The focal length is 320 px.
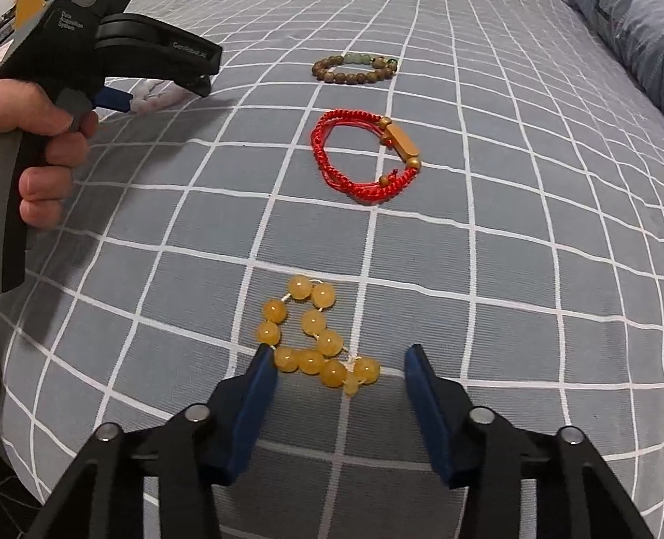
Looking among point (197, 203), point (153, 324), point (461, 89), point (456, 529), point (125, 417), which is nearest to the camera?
point (456, 529)

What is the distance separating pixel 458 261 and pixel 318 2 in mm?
458

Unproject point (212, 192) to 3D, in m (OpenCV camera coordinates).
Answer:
(-0.063, -0.040, 0.157)

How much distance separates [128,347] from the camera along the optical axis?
11.9 cm

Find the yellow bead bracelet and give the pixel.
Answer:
(314, 338)

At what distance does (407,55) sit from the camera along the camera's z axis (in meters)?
0.23

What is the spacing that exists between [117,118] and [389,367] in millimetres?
274

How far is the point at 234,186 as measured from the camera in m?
0.16

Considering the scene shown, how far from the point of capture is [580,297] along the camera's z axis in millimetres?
126

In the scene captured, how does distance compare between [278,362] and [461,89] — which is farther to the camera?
[461,89]

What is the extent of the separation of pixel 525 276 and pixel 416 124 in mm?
113

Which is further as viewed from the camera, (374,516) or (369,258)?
(369,258)

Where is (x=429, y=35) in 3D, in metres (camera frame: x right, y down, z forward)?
(0.107, -0.266, 0.277)

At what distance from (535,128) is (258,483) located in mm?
270

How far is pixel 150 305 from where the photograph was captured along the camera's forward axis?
12.9cm

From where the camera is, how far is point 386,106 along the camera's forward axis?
0.19 m

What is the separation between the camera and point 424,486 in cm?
9.1

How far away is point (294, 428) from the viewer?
0.339ft
